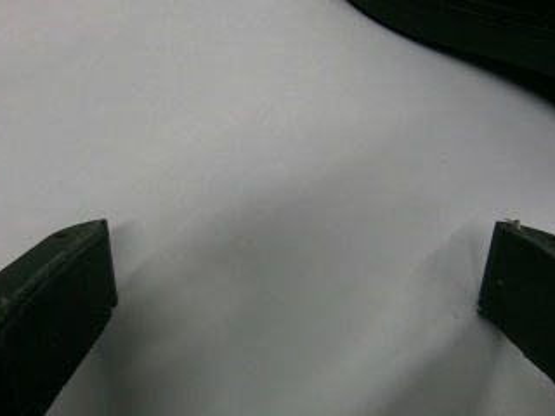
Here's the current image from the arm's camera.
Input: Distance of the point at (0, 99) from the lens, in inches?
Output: Roughly 5 inches from the viewpoint.
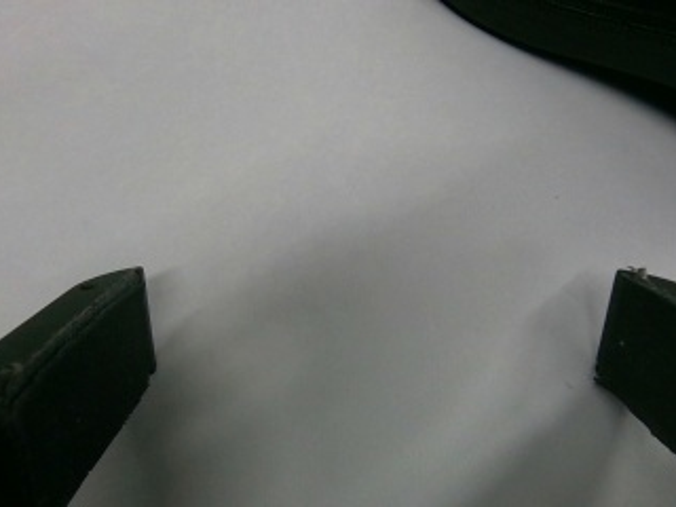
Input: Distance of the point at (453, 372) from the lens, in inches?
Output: Roughly 4 inches from the viewpoint.
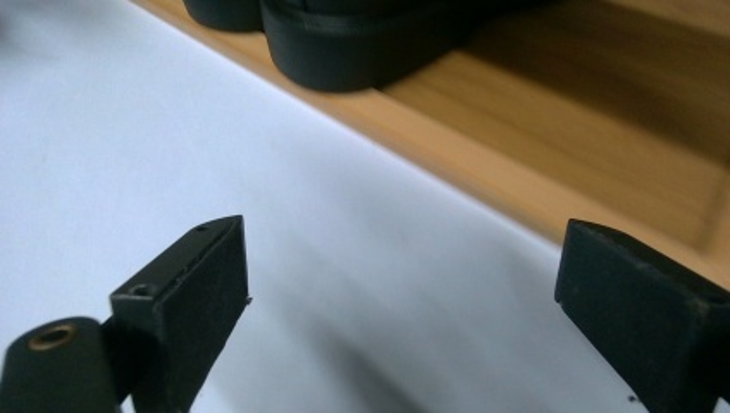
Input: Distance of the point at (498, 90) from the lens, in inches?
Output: Roughly 7 inches from the viewpoint.
